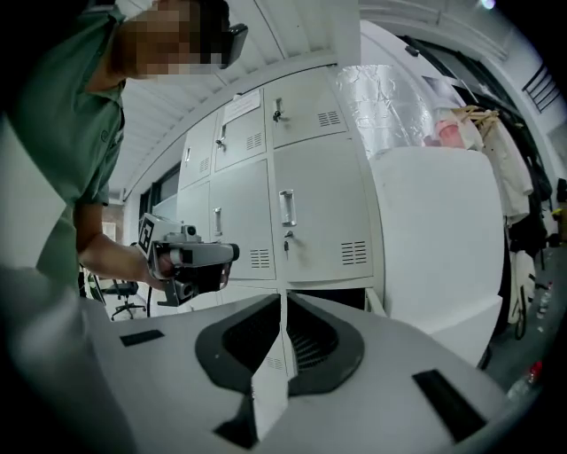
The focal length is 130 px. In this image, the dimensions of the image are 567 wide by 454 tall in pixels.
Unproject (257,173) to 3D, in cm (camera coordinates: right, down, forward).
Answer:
(-8.7, -19.1, 44.4)

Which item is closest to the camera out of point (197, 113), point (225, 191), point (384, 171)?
point (384, 171)

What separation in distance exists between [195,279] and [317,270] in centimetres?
29.5

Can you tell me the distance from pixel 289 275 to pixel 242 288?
19.7 cm

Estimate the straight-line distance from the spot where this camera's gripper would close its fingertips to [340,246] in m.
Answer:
0.289

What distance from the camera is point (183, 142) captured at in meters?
1.538

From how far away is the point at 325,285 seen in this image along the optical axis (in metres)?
0.360

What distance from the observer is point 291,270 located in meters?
0.384

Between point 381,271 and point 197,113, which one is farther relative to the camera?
point 197,113

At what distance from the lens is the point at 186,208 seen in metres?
0.586

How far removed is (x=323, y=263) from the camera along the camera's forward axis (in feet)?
1.162

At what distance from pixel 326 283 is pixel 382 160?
14.68 inches

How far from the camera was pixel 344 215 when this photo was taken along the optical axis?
345 mm

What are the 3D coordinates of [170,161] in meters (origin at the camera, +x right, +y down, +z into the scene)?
(-2.007, -1.191, 1.848)

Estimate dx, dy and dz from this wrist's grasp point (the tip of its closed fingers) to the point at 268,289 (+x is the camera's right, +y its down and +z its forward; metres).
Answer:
(-0.037, 0.147, 0.307)

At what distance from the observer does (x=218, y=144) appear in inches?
20.20

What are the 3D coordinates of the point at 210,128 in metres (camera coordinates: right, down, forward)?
(-0.386, -0.536, 0.570)

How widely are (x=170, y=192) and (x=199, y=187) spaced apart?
2388mm

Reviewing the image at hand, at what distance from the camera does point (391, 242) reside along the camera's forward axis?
0.304 meters

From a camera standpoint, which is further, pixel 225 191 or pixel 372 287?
pixel 225 191

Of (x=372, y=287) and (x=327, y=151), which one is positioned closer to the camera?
(x=372, y=287)

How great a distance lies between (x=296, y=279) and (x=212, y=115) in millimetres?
927

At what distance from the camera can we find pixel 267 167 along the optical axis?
430 mm

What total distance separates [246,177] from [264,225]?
0.191m

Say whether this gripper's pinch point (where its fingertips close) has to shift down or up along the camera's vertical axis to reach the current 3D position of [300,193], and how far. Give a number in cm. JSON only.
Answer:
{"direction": "up", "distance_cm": 15.4}

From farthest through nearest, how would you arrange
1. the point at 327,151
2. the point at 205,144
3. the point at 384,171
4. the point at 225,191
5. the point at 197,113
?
the point at 197,113 → the point at 205,144 → the point at 225,191 → the point at 327,151 → the point at 384,171

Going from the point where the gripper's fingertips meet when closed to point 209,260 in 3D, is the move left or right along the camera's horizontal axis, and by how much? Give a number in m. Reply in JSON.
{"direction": "left", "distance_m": 0.087}
